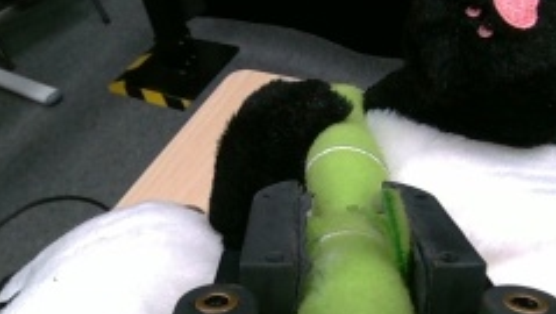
Input: What's the camera depth reading for the green plush stalk at 340,305 (m)?
Output: 0.076
Input: Give the depth of pixel 405,252 relative to the camera. (Unit: m)
Output: 0.091
Input: Give the 3D distance separating pixel 70,40 and pixel 187,154. (Unit: m)
Output: 1.773
